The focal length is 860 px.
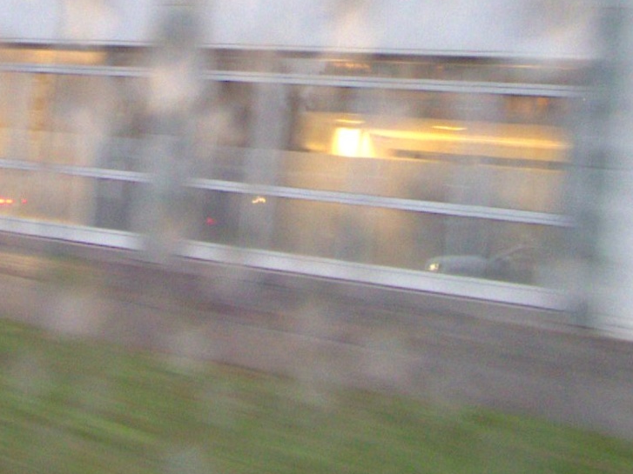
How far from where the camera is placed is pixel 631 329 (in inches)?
389

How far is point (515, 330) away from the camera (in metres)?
10.1

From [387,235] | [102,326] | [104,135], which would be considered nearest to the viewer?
[102,326]

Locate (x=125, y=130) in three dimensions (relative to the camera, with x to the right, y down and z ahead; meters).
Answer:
(-2.97, -1.59, 13.05)

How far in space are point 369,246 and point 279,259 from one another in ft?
3.91

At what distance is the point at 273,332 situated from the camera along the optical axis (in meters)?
7.42

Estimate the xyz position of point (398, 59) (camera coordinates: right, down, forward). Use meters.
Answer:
(0.99, -2.15, 10.99)

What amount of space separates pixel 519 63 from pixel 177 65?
4.33m

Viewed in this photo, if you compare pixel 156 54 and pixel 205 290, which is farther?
pixel 156 54

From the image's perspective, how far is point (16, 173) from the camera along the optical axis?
41.4 ft

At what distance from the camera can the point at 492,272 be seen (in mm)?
10686

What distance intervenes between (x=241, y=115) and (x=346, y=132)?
3.70 meters

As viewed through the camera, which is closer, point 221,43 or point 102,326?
point 102,326

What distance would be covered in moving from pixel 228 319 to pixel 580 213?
4444 millimetres

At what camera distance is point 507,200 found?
10679 mm

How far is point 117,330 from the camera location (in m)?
6.51

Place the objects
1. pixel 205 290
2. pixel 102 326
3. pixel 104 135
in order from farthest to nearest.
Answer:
1. pixel 104 135
2. pixel 205 290
3. pixel 102 326

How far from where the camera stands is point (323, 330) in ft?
25.8

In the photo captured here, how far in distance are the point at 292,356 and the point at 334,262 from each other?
15.9 feet

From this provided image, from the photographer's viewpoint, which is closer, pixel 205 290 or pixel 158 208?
pixel 205 290

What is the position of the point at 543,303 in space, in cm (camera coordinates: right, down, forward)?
(258, 74, 1049)

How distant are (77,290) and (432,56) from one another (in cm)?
514

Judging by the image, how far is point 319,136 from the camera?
59.8ft
